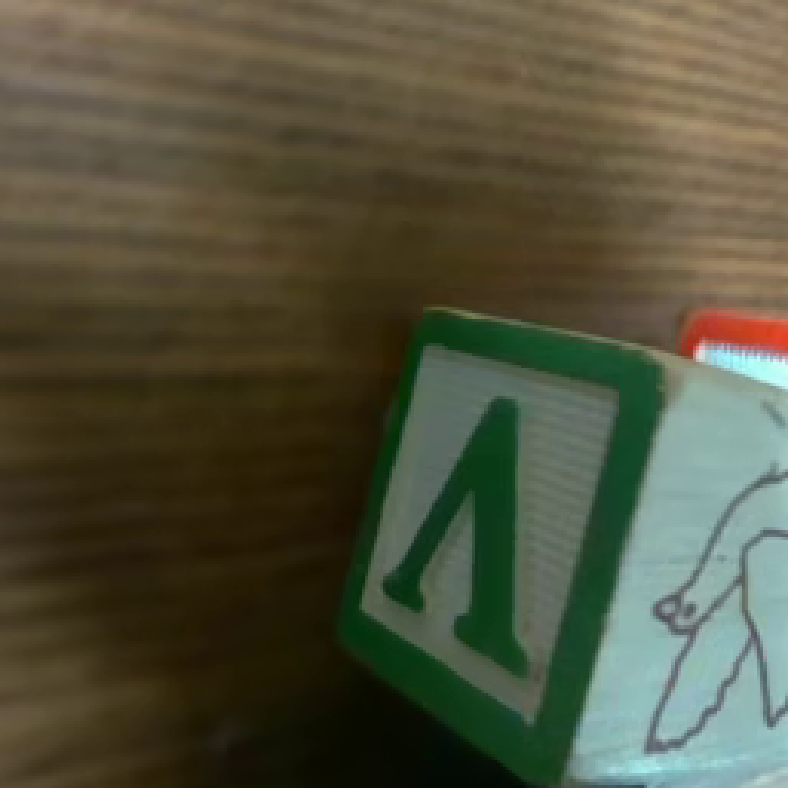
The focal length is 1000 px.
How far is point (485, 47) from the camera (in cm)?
8.6
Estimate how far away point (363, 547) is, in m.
0.081
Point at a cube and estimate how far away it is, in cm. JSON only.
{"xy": [620, 535], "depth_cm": 6.5}
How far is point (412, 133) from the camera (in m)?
0.083
